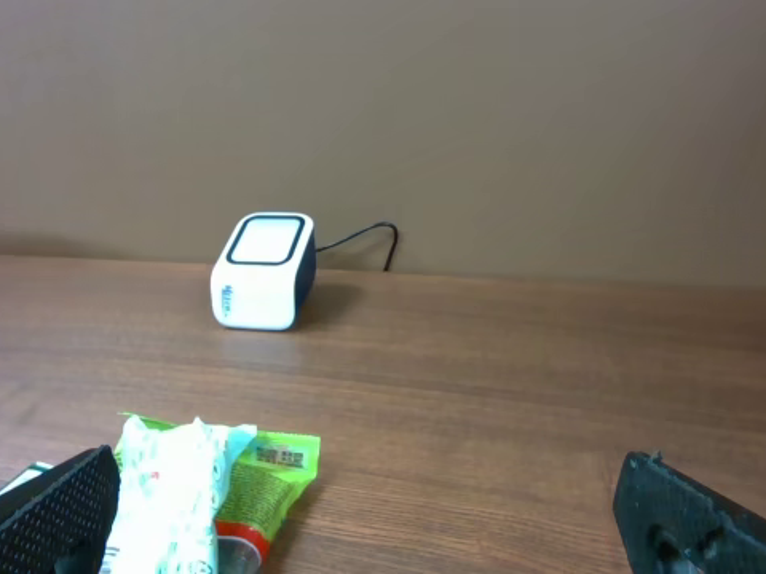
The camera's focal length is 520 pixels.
range to the green packet from gripper tips	24.5 centimetres.
